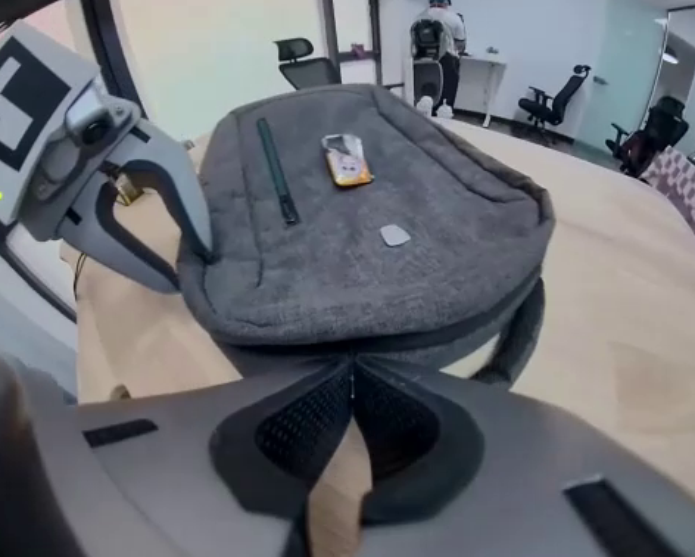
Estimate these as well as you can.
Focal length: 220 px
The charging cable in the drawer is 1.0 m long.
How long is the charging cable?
The charging cable is 1.0 m long.
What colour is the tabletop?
The tabletop is a light wood colour.
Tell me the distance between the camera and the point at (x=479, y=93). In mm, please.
2023mm.
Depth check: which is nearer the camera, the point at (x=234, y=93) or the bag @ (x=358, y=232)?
The bag @ (x=358, y=232).
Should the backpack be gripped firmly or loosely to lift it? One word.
Firmly
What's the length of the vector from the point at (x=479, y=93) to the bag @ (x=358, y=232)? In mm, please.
3448mm.
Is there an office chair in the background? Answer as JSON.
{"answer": true}
